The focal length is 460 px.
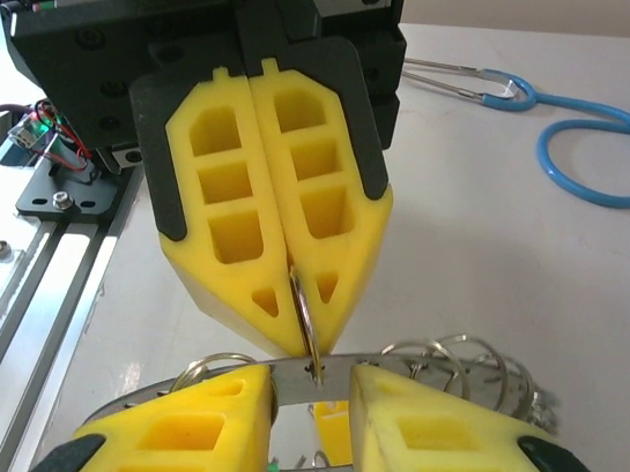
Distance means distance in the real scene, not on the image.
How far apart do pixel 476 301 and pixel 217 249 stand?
0.24 metres

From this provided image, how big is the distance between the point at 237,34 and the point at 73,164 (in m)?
0.29

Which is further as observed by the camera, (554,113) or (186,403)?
(554,113)

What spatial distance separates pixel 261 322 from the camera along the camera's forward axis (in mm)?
93

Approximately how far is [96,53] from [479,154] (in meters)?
0.36

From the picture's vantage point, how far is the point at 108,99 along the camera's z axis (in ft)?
0.40

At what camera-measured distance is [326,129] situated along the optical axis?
101 millimetres

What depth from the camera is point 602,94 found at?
48.2 cm

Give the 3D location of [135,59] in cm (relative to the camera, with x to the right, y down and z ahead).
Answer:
(-4.6, -4.5, 11.3)

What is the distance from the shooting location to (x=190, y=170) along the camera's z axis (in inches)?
3.78

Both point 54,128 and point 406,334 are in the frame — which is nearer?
point 406,334

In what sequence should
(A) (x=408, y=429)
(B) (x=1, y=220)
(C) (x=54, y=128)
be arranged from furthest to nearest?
(C) (x=54, y=128) → (B) (x=1, y=220) → (A) (x=408, y=429)

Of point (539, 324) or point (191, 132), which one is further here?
point (539, 324)

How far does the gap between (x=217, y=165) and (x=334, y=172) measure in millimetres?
25

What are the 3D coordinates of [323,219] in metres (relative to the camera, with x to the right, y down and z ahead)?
(0.002, -0.004, 0.105)

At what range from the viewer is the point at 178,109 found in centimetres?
9.9

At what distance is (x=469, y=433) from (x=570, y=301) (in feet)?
0.92

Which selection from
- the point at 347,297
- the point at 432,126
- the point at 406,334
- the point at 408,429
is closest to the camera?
the point at 408,429

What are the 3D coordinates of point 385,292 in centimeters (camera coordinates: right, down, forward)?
(4.7, 3.7, 30.3)

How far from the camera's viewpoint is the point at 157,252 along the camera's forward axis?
1.023ft

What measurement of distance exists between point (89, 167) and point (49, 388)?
0.570ft

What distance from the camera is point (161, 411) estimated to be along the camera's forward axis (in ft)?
0.23

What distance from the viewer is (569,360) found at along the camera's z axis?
0.916ft
